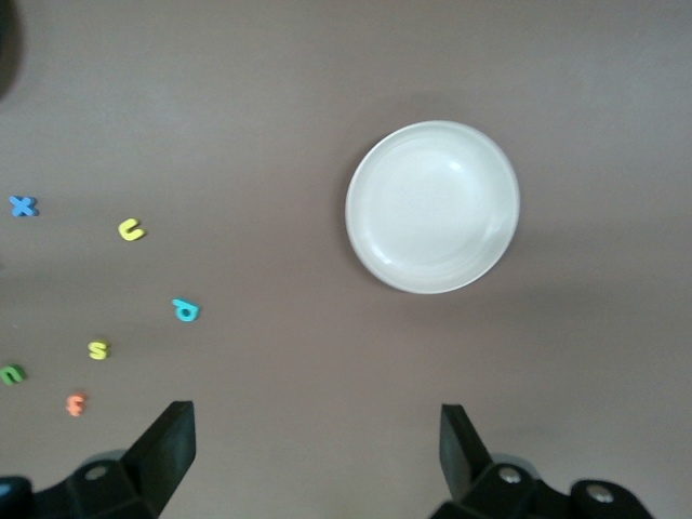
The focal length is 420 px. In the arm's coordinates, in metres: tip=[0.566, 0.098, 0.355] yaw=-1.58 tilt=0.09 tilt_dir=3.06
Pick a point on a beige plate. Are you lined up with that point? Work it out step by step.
Beige plate: pixel (433, 207)
Where the gripper would land: (338, 249)
Gap right in the image ≈ 0.114 m
Gap up in the image ≈ 0.052 m
Image right, in the arm's axes = (cos(yaw), sin(yaw)) = (cos(-1.58), sin(-1.58)) = (-0.009, -1.000)
Image up, in the arm's axes = (-sin(yaw), cos(yaw)) = (1.000, -0.009)
Move = gap right * image right + gap up * image up = 0.114 * (-0.009, -1.000) + 0.052 * (1.000, -0.009) = (0.051, -0.114) m
Goal = tip + move = (0.566, 0.098) + (0.051, -0.114) = (0.617, -0.016) m
Length of the move = sqrt(0.051^2 + (-0.114)^2) = 0.125 m
Lined up (within 0.02 m)? 0.125 >= 0.02, so no
